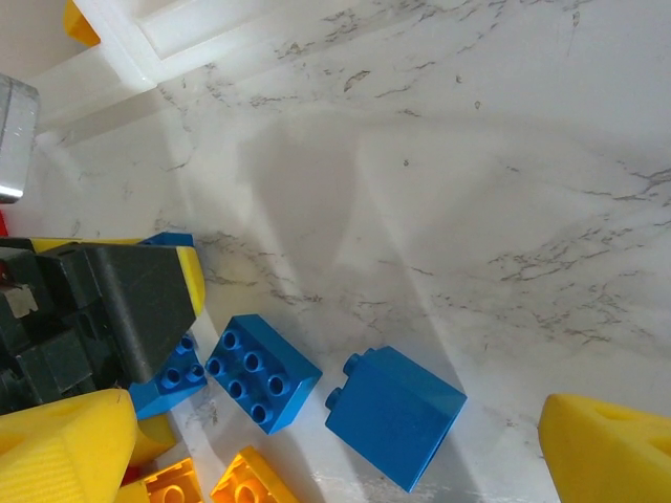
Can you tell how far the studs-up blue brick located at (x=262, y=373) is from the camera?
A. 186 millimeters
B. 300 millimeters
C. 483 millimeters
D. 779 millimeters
A
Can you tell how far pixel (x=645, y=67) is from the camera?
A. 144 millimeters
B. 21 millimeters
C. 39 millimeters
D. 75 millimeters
A
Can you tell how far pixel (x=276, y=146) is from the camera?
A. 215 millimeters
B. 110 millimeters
A
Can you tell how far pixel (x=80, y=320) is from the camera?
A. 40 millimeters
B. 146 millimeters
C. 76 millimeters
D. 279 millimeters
B
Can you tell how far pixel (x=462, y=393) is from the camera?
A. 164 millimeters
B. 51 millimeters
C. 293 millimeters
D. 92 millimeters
A
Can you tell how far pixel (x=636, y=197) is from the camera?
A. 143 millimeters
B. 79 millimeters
A
